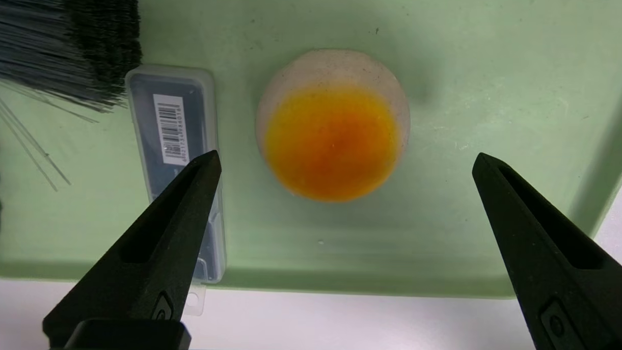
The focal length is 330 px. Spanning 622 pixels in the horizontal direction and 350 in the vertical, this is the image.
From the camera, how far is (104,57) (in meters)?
0.126

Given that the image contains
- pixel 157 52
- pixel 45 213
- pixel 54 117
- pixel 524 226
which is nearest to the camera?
pixel 524 226

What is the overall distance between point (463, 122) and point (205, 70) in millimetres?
122

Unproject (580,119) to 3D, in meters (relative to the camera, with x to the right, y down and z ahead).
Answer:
(0.124, -0.025, 0.149)

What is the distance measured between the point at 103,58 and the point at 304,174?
0.089m

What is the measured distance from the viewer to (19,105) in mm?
169

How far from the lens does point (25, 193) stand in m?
0.197

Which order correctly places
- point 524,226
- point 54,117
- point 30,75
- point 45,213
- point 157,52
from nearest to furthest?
point 524,226
point 30,75
point 157,52
point 54,117
point 45,213

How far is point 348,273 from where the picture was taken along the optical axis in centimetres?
20.7

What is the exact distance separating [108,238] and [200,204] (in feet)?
0.483

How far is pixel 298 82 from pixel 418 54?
0.183ft

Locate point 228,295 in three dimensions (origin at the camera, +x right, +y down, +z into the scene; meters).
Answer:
(-0.058, 0.084, 0.231)

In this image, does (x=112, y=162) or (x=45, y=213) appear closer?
(x=112, y=162)

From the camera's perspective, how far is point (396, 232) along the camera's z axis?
0.188m

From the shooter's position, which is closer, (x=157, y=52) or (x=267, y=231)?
(x=157, y=52)

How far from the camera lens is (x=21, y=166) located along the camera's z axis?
0.616ft

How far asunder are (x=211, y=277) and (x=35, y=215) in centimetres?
11.7

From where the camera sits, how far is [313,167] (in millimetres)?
138

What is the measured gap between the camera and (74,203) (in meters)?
0.198

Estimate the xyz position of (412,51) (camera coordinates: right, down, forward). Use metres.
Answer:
(0.044, -0.053, 0.141)

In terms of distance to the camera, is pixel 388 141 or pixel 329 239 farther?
pixel 329 239

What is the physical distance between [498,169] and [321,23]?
0.090 meters

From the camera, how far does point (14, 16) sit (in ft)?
0.349
